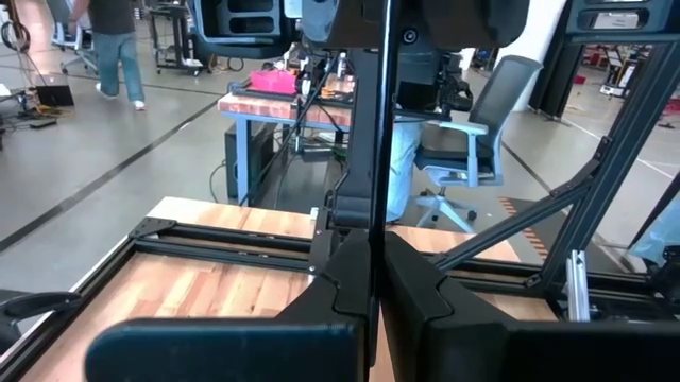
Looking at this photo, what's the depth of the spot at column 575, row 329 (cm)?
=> The depth is 3.5cm.
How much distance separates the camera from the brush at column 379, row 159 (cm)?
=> Depth: 9.6cm.
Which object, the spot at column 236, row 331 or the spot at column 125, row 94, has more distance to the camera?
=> The spot at column 125, row 94 sits farther back.
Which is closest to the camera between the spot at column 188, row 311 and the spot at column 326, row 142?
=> Going with the spot at column 188, row 311.
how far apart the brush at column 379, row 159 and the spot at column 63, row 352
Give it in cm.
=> Around 52.3cm, point to point.
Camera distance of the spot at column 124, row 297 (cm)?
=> 50.4cm from the camera.
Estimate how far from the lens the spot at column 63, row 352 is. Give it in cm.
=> The spot at column 63, row 352 sits about 42.0cm away.
